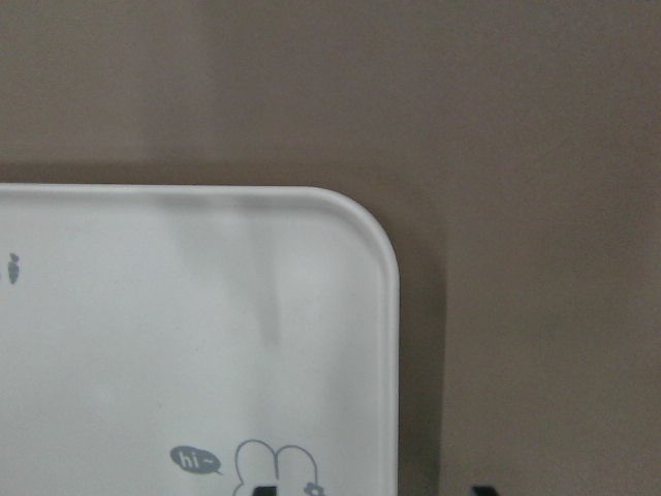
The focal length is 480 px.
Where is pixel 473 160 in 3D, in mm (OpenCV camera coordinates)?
(48, -29, 163)

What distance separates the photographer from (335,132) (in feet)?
0.571

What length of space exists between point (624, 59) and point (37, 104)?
228 millimetres

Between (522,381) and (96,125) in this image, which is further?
(96,125)

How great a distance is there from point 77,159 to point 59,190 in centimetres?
1.6

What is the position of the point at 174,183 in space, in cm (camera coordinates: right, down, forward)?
(-6.6, -2.6, 20.1)

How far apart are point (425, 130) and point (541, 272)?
0.211ft

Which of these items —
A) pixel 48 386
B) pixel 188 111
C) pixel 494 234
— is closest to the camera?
pixel 494 234

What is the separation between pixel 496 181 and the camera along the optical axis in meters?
0.163

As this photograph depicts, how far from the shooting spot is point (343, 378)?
20.2 centimetres

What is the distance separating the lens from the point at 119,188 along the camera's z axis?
19.9 cm

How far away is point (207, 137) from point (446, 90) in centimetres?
9.4

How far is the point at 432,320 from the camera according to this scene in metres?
0.184

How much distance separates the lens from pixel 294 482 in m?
0.227

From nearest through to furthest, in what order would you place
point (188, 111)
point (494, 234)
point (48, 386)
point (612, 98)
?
1. point (612, 98)
2. point (494, 234)
3. point (188, 111)
4. point (48, 386)

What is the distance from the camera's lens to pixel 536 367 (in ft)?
0.584

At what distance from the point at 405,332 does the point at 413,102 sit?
8.7cm

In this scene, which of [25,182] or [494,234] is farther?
[25,182]

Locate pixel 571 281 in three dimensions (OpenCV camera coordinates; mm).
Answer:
(83, 12, 166)

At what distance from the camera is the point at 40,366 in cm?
25.4

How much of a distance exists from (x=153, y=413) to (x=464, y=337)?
6.26 inches

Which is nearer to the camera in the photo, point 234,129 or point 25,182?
point 234,129

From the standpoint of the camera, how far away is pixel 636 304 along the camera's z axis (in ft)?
0.531
